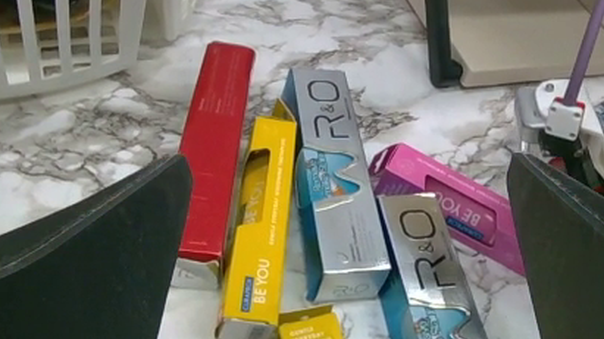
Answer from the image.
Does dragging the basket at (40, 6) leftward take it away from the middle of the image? Yes.
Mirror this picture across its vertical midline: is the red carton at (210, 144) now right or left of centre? Right.
